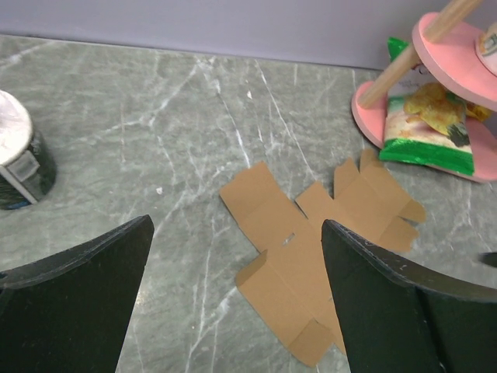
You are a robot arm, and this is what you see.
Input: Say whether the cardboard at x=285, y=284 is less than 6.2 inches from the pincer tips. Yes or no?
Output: No
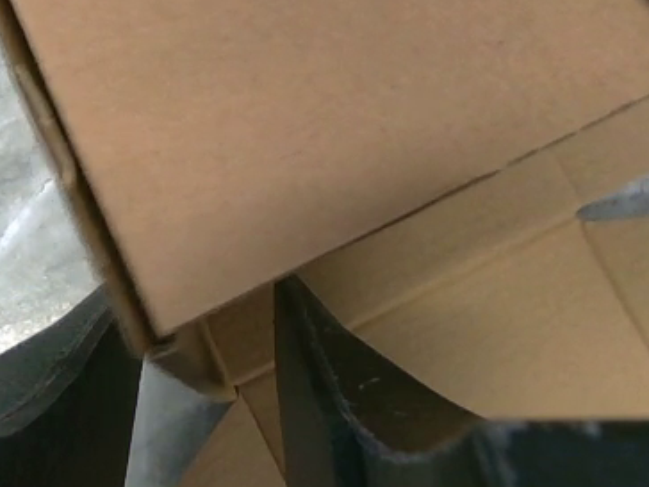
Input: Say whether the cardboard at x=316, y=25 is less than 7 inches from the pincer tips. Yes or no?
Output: Yes
